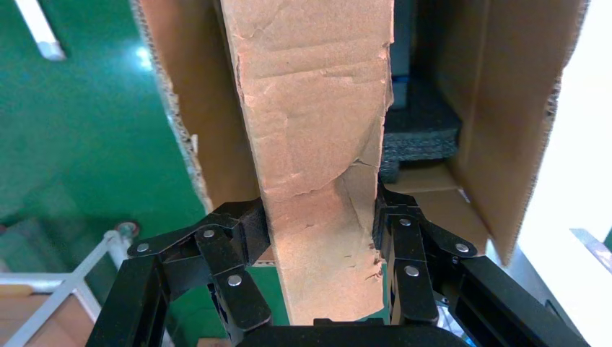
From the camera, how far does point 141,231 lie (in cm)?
95.9

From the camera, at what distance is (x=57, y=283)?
2.495ft

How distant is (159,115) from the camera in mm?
770

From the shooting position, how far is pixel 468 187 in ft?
1.23

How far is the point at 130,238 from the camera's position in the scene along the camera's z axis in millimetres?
897

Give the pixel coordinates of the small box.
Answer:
(318,130)

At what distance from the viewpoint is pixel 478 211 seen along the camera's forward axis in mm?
353

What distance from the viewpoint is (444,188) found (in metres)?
0.40

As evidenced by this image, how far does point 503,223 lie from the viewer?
30.3cm
